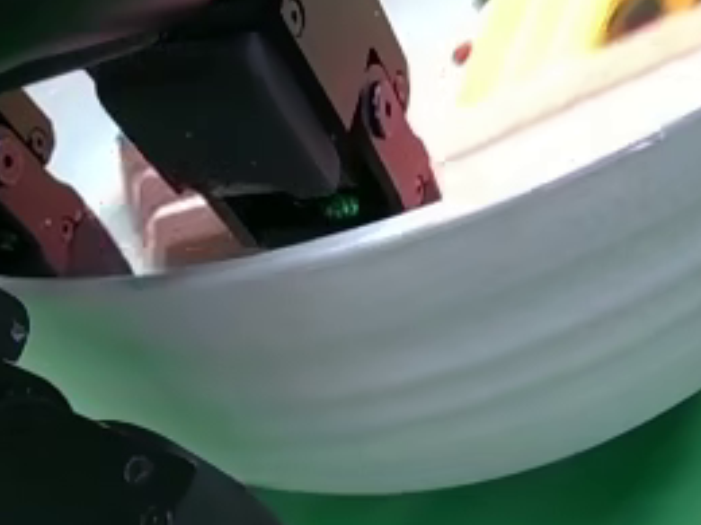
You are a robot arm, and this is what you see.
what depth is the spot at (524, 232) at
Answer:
It's roughly 5.0 in from the lens.
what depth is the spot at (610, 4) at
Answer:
It's roughly 8.5 in from the lens.
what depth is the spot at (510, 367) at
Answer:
It's roughly 5.6 in from the lens.
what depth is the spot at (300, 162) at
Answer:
It's roughly 5.7 in from the lens.
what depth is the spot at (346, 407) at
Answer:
It's roughly 5.8 in from the lens.
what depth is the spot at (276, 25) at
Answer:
It's roughly 5.2 in from the lens.
